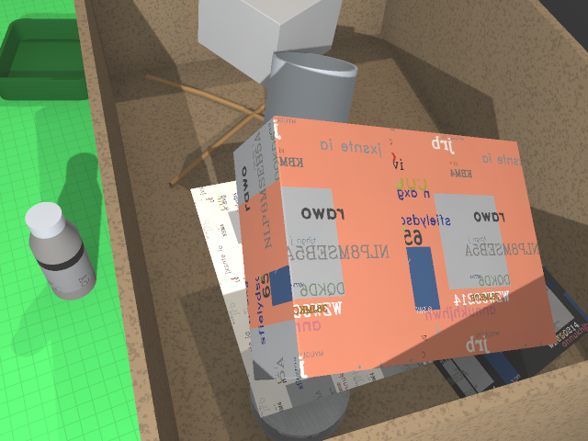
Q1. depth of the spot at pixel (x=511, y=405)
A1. 31.9 cm.

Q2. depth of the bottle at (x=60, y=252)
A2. 52.3 cm.

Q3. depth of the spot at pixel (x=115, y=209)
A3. 37.5 cm.

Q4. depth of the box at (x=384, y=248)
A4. 37.7 cm.

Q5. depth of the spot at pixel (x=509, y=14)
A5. 57.2 cm.

